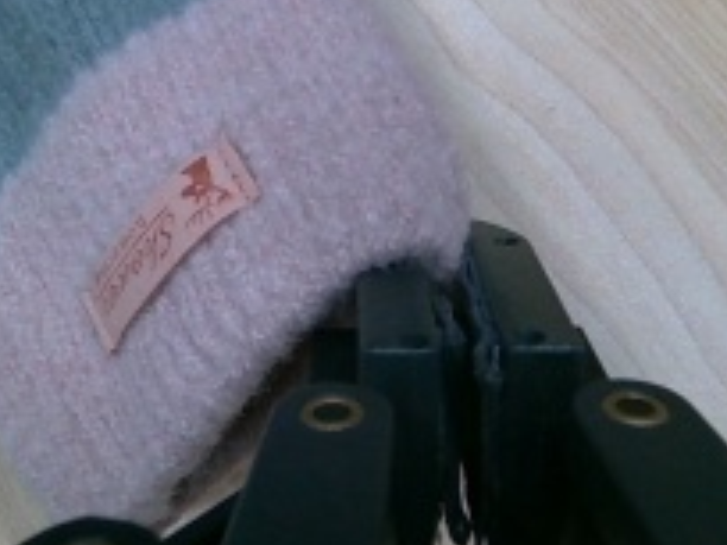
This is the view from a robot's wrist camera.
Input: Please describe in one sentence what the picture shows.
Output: The picture shows a close view of a dark two-jawed gripper beside a fuzzy knitted item bearing a small label, on a pale surface with wood-like grain.
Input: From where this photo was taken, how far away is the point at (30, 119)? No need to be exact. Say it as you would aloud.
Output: Six inches
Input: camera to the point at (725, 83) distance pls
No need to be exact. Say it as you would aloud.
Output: Seven inches
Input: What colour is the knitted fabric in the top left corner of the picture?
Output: The knitted fabric in that corner is blue.
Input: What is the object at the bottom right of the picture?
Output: Part of a robotic gripper
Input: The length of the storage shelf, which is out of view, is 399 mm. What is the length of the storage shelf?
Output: 399 mm
